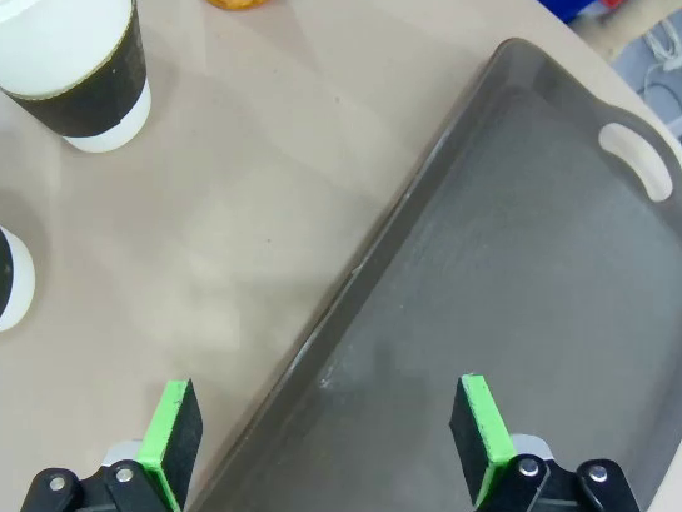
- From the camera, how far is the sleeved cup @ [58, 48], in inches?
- 5.0 inches
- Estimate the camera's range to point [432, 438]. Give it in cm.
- 24.6 centimeters
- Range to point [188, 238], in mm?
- 241 millimeters
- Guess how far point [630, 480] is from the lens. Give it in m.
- 0.264 meters
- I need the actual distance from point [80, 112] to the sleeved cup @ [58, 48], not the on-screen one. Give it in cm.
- 5.4 centimeters
